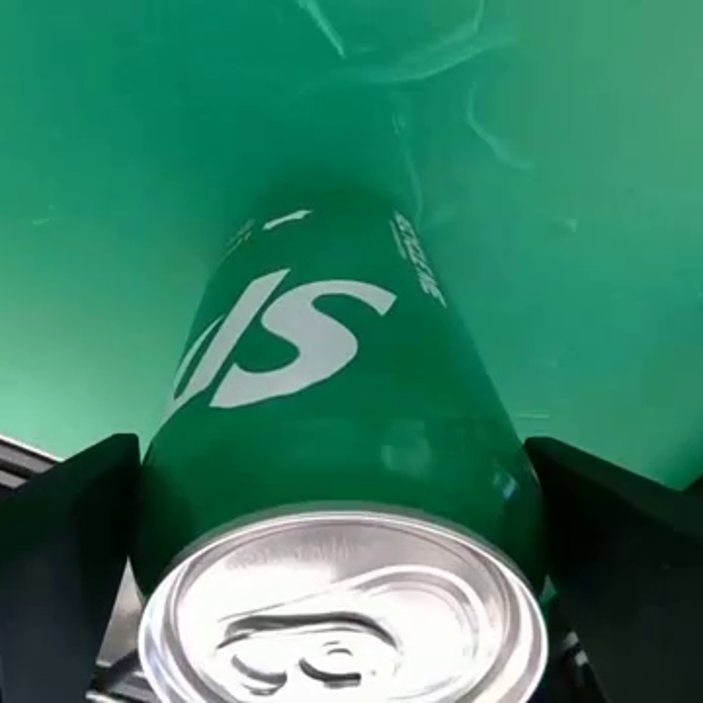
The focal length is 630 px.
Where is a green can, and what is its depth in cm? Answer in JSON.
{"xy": [325, 440], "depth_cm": 8.1}
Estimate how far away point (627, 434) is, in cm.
21.7
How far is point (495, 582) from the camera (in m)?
0.079
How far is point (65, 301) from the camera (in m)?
0.198
